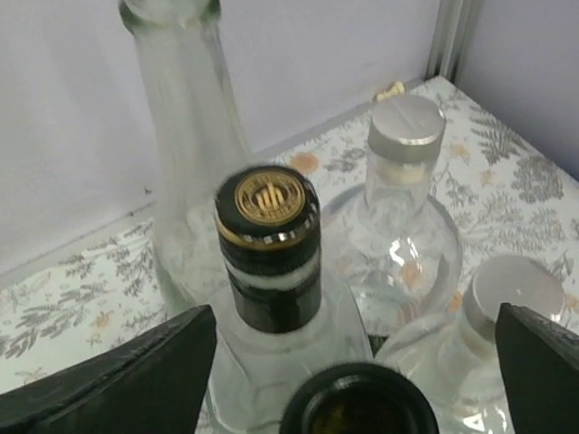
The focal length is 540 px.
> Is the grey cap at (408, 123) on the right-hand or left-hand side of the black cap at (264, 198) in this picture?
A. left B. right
B.
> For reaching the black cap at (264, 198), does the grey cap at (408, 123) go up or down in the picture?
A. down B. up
A.
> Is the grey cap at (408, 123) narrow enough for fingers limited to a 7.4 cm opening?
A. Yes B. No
A.
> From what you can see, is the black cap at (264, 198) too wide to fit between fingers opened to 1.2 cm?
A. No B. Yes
B.
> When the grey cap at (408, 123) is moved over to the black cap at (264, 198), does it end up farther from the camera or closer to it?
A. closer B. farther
A.
